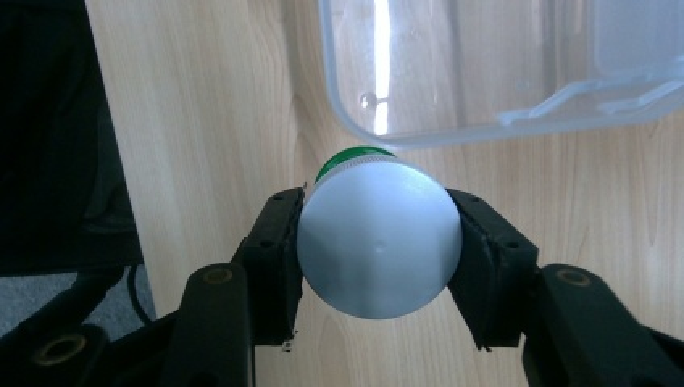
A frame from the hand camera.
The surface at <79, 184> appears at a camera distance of 345 millimetres.
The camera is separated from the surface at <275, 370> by 287 millimetres.
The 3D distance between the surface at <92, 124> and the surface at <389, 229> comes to 350 millimetres.
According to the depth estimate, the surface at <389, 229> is 84 millimetres from the camera.
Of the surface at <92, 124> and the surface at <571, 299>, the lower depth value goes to the surface at <571, 299>.
